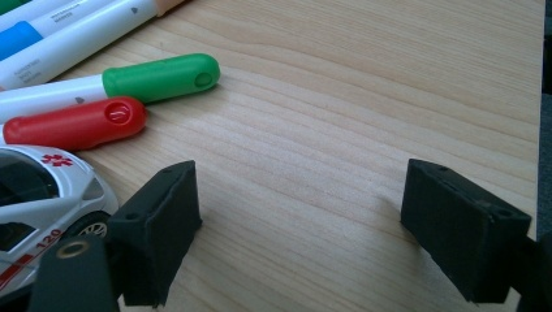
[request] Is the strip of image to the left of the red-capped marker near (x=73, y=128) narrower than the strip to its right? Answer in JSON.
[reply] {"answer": "yes"}
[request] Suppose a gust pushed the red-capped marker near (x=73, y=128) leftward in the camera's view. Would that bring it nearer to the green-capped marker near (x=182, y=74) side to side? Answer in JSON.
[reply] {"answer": "no"}
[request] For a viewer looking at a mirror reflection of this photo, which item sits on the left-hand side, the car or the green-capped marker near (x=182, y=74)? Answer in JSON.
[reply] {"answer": "the green-capped marker"}
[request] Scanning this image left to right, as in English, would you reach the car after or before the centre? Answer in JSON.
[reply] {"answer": "before"}
